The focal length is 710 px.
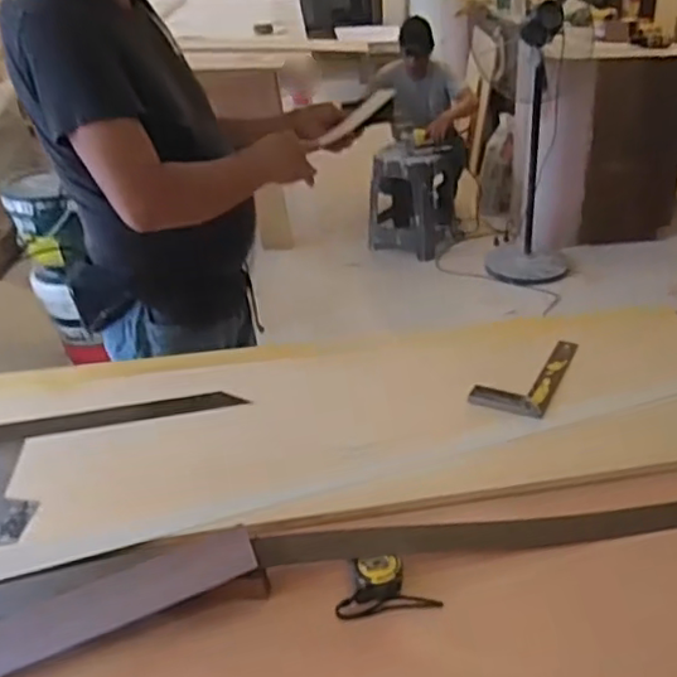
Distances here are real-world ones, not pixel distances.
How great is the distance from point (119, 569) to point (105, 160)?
2.128ft

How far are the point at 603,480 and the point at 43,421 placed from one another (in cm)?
89.0

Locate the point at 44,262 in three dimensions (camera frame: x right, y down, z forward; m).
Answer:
(-0.911, -0.216, 2.499)

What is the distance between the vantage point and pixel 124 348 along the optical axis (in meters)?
1.51

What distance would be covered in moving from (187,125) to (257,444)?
0.62 metres

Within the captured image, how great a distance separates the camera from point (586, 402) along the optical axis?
1.12 m

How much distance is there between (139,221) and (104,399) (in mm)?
301

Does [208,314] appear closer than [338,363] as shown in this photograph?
No

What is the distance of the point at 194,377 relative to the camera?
51.88 inches

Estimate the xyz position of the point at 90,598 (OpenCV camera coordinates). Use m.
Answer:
(-0.297, 0.317, 0.873)

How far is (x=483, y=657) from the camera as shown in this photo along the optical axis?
0.78 meters

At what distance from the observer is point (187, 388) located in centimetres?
128.8

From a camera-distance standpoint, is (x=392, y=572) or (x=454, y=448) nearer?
(x=392, y=572)

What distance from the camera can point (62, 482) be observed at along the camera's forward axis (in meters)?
1.07

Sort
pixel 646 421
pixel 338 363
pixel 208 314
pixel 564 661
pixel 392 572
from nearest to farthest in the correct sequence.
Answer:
pixel 564 661
pixel 392 572
pixel 646 421
pixel 338 363
pixel 208 314

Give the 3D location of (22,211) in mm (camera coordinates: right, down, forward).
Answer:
(-1015, -391, 2628)

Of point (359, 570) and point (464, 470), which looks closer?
point (359, 570)

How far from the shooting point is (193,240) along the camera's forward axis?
1507 millimetres

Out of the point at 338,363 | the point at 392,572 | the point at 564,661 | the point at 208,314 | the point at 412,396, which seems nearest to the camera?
the point at 564,661

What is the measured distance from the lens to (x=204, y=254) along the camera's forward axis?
153.8 cm

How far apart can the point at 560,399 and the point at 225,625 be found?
2.108 feet

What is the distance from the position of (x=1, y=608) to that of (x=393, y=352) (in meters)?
0.72

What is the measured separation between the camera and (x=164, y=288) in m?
1.47
